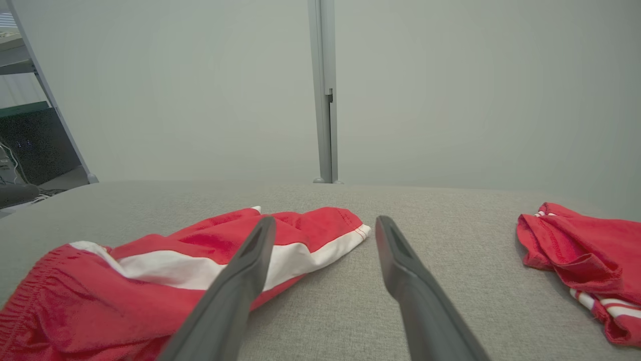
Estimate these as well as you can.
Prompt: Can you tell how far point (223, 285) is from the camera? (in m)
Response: Approximately 0.072 m.

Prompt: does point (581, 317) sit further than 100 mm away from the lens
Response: Yes

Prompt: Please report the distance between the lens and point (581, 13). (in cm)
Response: Around 47.6 cm.

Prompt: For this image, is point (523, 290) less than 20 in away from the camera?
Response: Yes

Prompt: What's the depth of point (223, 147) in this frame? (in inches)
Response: Somewhere near 32.9 in.

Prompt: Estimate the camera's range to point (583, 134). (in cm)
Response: Depth: 57.6 cm.

